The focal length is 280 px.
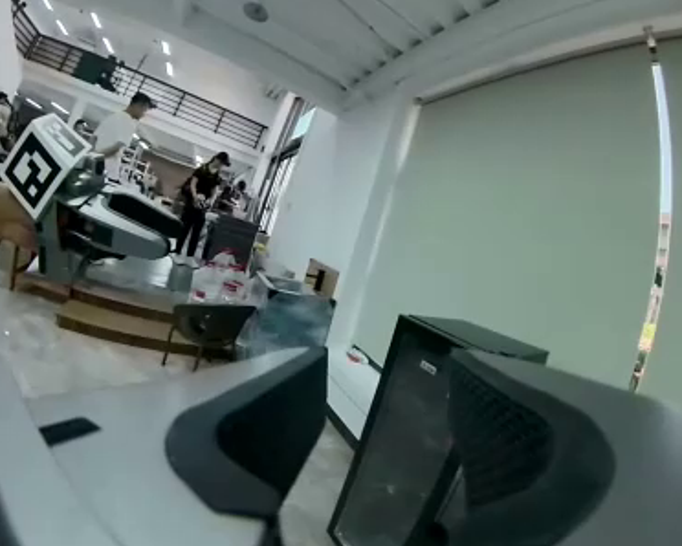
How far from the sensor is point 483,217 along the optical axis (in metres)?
1.38

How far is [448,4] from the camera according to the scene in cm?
118.8

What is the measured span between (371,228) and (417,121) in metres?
0.98

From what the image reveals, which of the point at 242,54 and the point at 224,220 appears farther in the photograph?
the point at 224,220

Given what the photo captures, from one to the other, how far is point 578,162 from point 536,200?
0.28 meters

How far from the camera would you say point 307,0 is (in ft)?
4.91

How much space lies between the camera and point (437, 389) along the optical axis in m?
0.76

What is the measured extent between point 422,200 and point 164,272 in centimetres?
303.9

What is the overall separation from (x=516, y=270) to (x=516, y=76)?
122.6 centimetres

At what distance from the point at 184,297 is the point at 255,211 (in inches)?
150.16

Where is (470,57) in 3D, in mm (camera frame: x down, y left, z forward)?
(-1406, -832, 1344)

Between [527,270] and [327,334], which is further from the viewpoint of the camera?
[327,334]

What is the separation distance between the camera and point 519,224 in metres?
1.18

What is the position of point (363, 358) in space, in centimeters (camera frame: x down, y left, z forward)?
(65.0, -16.4, 211.2)

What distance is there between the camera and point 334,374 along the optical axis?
2018mm

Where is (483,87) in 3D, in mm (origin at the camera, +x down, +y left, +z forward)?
(-1243, -949, 1440)

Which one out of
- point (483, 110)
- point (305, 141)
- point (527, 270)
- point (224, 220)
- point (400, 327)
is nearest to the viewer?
point (400, 327)

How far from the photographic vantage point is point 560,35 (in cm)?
82.7

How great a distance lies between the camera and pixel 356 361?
2136 millimetres

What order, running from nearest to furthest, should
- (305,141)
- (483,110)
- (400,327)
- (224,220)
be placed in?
(400,327) → (483,110) → (224,220) → (305,141)

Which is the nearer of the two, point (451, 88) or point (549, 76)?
point (549, 76)

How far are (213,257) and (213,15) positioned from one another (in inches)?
98.62

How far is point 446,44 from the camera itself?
4.600 ft
